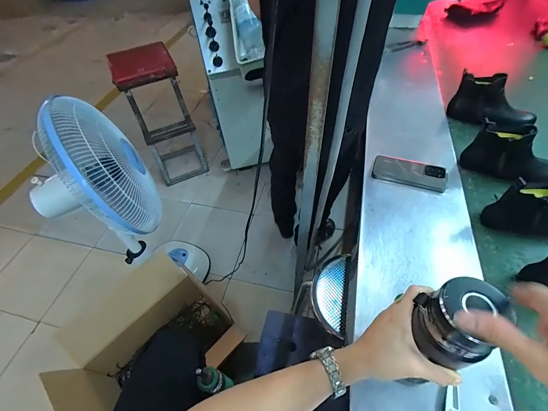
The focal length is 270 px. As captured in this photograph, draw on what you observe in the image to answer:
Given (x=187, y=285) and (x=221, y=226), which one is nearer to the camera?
(x=187, y=285)

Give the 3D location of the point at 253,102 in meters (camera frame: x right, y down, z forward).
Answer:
(-0.108, -0.544, 1.433)

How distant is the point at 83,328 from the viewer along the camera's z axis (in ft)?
3.26

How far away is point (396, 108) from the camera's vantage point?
3.162 feet

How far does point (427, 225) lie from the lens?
598mm

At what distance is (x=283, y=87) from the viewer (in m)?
0.83

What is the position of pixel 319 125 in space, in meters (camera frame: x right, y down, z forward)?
(0.078, -0.140, 0.474)

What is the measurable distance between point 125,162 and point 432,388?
83.6 cm

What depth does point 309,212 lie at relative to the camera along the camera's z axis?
0.71 m

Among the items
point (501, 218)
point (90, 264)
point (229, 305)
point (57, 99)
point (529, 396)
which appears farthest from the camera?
point (90, 264)

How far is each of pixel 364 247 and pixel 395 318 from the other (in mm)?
238

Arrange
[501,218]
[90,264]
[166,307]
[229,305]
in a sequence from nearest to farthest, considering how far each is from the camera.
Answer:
[501,218]
[166,307]
[229,305]
[90,264]

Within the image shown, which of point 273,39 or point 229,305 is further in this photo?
point 229,305

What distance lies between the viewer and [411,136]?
913 mm

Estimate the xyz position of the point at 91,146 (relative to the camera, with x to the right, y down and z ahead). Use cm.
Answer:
(-42.8, -13.9, 63.7)

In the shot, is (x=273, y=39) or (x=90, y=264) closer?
(x=273, y=39)

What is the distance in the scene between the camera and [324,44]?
367 millimetres

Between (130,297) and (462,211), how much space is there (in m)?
1.15

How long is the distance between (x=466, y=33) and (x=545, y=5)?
0.55 m

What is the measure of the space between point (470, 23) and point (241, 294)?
1778 mm

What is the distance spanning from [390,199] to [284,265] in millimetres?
833

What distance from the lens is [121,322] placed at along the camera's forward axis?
3.374 feet

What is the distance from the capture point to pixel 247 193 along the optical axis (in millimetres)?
1830
